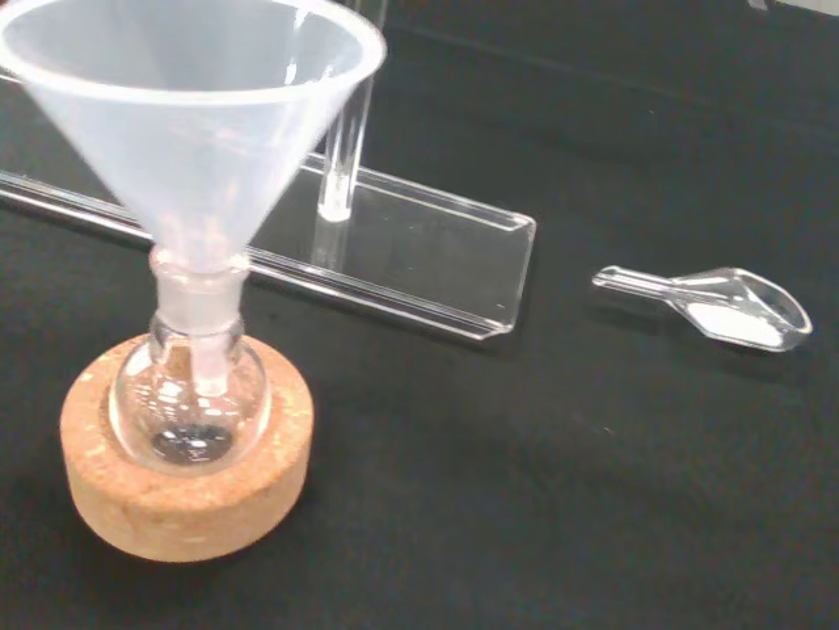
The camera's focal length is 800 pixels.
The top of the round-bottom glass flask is 91mm above the tabletop.
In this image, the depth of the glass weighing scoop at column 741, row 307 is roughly 397mm.
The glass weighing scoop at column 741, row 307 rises 26mm from the tabletop.
